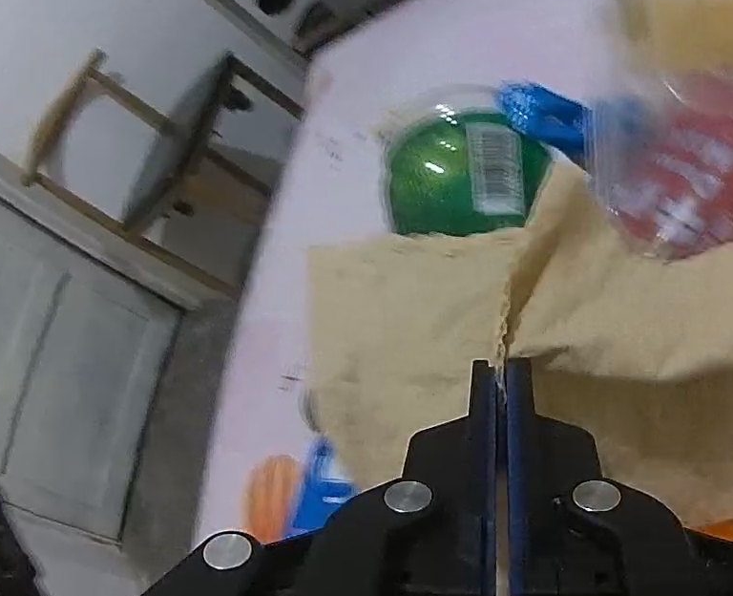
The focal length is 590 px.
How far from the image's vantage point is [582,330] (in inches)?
4.62

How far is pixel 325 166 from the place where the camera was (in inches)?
15.31

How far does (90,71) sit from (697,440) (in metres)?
1.589

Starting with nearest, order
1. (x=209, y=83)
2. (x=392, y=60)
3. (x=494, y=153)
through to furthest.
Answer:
1. (x=494, y=153)
2. (x=392, y=60)
3. (x=209, y=83)

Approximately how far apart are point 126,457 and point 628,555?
1.896 metres

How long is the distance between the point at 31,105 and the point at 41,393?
794mm

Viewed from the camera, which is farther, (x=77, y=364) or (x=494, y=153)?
(x=77, y=364)

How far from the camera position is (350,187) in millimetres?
350

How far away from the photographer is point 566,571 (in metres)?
0.068

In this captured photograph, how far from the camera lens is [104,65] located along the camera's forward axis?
1398mm

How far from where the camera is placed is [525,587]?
0.066 m

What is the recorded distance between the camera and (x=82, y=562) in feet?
4.772

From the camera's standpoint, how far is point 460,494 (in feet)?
0.278

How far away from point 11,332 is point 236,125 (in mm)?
890

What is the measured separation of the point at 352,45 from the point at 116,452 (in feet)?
5.273

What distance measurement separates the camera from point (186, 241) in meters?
1.455

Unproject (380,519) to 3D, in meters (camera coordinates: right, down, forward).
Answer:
(0.001, 0.030, 0.078)

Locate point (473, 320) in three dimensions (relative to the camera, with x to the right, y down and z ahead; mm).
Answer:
(24, 5, 132)

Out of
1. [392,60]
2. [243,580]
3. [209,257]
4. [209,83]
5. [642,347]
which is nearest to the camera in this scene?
[243,580]

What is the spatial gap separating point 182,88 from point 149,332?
0.748 meters

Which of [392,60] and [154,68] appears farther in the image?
[154,68]

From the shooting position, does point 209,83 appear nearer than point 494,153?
No

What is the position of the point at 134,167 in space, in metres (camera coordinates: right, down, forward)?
(-0.636, -0.324, 1.464)
